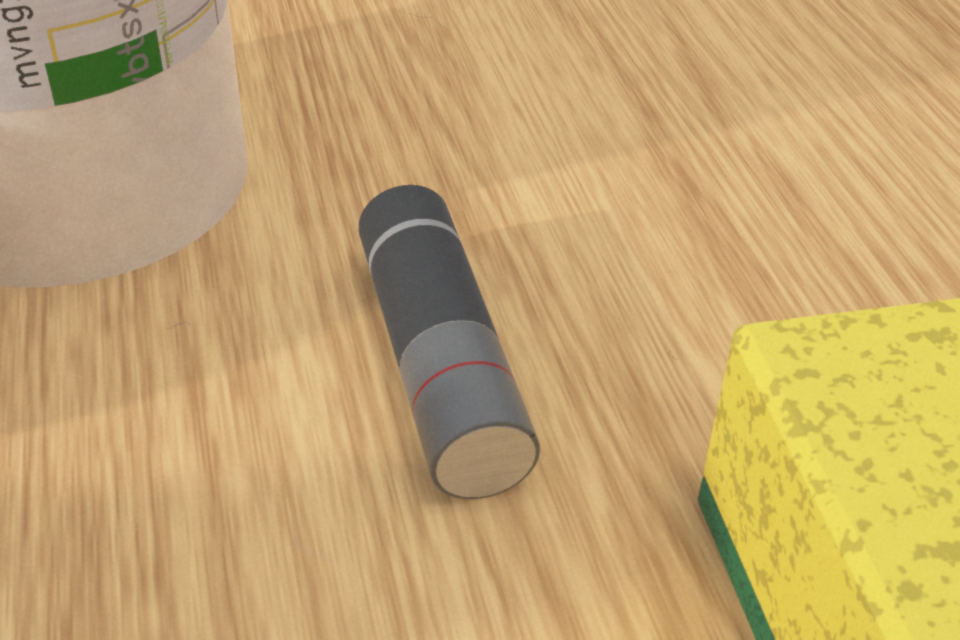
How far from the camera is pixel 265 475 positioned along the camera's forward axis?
0.21 m

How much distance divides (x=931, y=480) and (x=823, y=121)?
0.500 feet

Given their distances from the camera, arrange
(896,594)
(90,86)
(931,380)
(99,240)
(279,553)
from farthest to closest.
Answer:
1. (99,240)
2. (90,86)
3. (279,553)
4. (931,380)
5. (896,594)

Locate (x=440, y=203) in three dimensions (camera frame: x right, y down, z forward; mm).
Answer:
(-8, -23, 239)

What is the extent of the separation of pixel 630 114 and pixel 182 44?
111 millimetres

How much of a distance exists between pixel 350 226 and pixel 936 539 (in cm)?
14.3

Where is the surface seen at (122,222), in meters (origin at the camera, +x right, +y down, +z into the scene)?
(-0.069, -0.019, 0.238)

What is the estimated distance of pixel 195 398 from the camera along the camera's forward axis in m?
0.22

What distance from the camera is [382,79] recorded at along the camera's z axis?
0.991 ft

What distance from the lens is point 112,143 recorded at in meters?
0.23

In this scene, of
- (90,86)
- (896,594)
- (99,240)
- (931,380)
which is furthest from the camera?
(99,240)

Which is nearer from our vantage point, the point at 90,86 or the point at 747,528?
the point at 747,528

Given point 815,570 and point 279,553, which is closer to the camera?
point 815,570

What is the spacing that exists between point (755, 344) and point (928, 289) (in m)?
0.09

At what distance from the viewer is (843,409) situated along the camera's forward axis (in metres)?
0.17

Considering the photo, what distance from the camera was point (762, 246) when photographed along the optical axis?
0.26m

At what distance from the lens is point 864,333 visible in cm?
17.8

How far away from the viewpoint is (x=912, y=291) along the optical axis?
247mm

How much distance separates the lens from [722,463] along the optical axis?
0.624 feet

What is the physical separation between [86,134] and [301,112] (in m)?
0.07

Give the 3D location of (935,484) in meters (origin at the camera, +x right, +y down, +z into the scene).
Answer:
(0.058, 0.021, 0.157)

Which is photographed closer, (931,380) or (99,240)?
(931,380)

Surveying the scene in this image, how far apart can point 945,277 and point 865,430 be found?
0.326 ft
